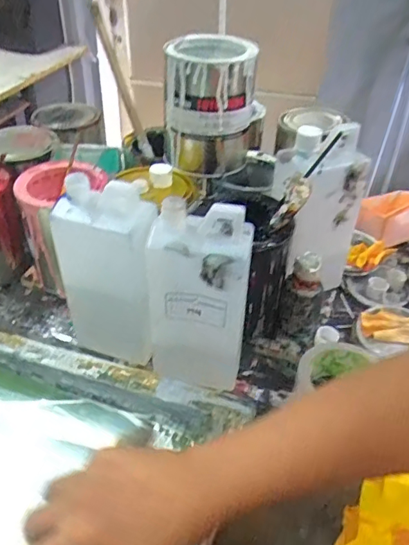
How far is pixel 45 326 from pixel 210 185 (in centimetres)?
27.5

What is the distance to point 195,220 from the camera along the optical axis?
0.46 meters

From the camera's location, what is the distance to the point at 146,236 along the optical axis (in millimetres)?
451

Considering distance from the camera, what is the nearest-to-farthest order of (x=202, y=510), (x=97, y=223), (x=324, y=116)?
1. (x=202, y=510)
2. (x=97, y=223)
3. (x=324, y=116)

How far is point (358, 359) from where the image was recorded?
0.55 meters

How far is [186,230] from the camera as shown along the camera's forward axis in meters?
0.45

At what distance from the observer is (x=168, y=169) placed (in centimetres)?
57.8

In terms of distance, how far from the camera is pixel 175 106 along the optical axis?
57.3cm

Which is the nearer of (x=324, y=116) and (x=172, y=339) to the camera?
(x=172, y=339)

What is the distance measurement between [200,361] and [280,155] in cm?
25.0

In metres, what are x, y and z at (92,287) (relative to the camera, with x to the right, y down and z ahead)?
(-0.117, 0.016, 0.515)

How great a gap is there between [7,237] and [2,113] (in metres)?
1.12

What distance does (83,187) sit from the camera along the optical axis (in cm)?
47.8

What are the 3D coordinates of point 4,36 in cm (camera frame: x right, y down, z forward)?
(-73.2, -86.6, 180.8)

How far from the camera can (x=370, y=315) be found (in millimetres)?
636

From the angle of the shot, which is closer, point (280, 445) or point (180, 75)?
point (280, 445)

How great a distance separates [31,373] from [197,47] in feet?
1.42

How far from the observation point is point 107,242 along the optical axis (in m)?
0.47

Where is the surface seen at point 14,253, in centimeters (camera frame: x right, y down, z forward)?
(-25.8, -2.5, 66.8)

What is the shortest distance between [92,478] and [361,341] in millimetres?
386

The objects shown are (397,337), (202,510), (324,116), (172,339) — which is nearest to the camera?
(202,510)

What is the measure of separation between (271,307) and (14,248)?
1.155 ft
